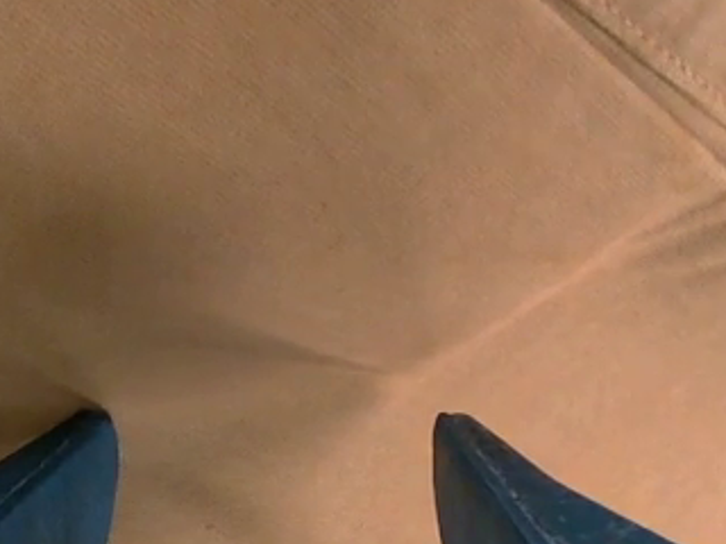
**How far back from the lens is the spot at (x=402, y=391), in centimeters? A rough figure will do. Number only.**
17

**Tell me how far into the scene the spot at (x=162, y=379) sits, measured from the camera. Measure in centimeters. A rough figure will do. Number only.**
15

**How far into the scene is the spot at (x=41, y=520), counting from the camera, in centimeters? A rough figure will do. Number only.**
11

